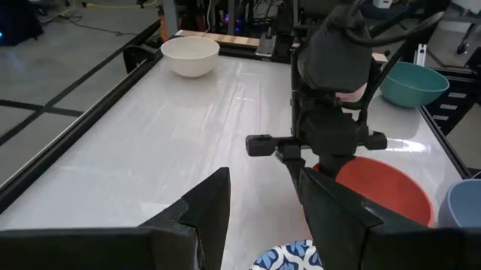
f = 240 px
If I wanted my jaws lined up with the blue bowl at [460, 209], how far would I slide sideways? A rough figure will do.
The left/right gap between the gripper fingers and the blue bowl at [460, 209] measures 12 inches right.
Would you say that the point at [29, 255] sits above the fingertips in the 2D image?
No.
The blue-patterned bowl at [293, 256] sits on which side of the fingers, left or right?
With respect to the fingers, the blue-patterned bowl at [293, 256] is located on the right.
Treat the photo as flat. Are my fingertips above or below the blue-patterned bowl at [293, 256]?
The fingertips appear above the blue-patterned bowl at [293, 256] in the photo.
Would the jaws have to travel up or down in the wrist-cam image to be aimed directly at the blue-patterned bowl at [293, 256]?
For pointing at the blue-patterned bowl at [293, 256], the required shift in the wrist image is down.
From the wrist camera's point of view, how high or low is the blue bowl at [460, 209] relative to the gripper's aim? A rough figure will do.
In the gripper frame, the vertical correction needed to align with the blue bowl at [460, 209] is 6 inches down.
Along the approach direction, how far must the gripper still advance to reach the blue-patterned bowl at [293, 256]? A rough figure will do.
The remaining forward travel before the fingers are even with the blue-patterned bowl at [293, 256] is 4 inches.
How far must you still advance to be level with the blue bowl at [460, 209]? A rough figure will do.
In the pointing direction, the distance still to close between the jaws and the blue bowl at [460, 209] is 8 inches.
